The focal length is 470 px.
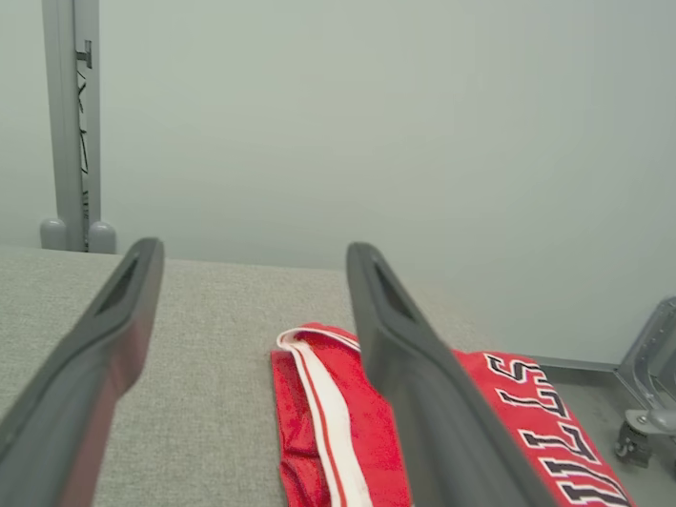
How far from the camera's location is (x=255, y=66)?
573 millimetres

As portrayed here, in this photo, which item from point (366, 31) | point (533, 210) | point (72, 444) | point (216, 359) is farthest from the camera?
point (533, 210)

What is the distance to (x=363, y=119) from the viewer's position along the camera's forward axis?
2.095 ft

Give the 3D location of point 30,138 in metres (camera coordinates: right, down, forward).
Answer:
(-0.412, -0.155, 0.559)

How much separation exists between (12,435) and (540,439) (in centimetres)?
30.3

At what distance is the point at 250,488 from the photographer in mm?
238

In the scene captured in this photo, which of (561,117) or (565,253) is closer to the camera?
(561,117)

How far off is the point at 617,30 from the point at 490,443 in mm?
731

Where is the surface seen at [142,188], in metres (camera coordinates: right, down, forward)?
(-0.279, -0.094, 0.629)

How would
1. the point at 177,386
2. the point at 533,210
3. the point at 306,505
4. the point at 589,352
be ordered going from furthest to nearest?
1. the point at 589,352
2. the point at 533,210
3. the point at 177,386
4. the point at 306,505

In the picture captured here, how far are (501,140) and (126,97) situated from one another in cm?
52.0

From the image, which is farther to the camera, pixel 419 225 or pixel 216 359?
pixel 419 225

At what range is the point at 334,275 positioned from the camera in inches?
18.41

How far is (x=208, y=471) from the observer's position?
0.781ft

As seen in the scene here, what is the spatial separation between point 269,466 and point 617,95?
2.258 ft

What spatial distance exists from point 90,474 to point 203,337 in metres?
0.265

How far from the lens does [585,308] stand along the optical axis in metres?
0.898

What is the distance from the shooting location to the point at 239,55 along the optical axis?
0.563m

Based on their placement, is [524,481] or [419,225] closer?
[524,481]

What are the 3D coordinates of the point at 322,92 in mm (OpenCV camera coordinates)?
(-21, -213, 609)

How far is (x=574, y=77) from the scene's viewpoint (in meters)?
0.662

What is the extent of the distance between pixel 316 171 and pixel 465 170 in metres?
0.219

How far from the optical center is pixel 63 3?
492 mm
